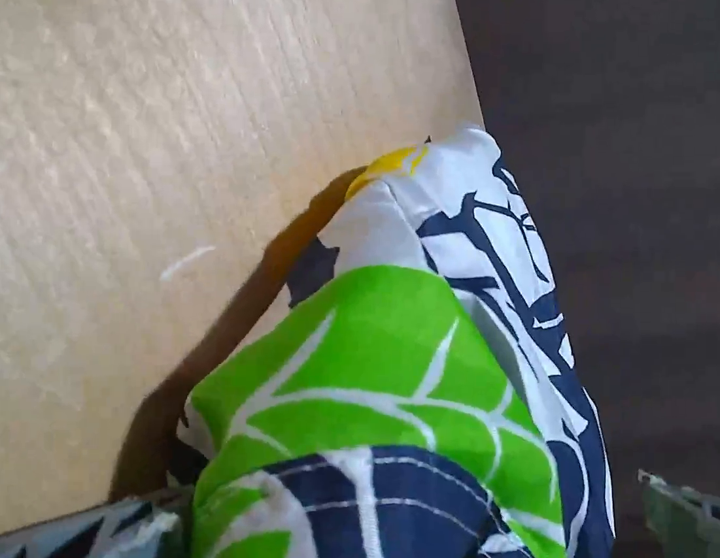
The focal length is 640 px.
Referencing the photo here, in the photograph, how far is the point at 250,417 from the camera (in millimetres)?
98

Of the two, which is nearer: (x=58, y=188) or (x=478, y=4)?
(x=58, y=188)

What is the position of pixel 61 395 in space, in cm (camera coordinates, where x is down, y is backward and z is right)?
(1.9, -10.8, -5.0)

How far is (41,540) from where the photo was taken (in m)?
0.08

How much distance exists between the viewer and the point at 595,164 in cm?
87.0

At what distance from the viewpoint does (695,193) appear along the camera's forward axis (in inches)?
32.82

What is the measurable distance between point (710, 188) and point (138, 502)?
0.91 meters

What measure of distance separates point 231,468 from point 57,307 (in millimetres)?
44

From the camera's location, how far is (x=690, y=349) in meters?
0.91

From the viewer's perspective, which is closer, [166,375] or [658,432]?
[166,375]

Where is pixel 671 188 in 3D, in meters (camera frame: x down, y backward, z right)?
(-0.132, -0.842, 0.431)

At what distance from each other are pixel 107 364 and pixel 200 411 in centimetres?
2.0

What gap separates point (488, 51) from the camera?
87.0cm

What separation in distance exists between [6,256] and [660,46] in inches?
34.42

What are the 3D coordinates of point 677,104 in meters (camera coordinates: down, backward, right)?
(-0.240, -0.805, 0.419)

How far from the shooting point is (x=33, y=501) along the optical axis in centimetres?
9.9

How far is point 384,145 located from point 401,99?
0.130ft

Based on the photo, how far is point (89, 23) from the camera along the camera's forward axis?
125mm

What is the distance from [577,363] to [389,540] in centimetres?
97.7

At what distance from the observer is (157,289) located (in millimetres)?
133

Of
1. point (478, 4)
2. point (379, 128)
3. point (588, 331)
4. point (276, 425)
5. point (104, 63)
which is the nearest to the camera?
point (276, 425)

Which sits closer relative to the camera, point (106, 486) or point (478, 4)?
point (106, 486)

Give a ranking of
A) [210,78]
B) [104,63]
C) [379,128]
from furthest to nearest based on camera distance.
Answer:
1. [379,128]
2. [210,78]
3. [104,63]
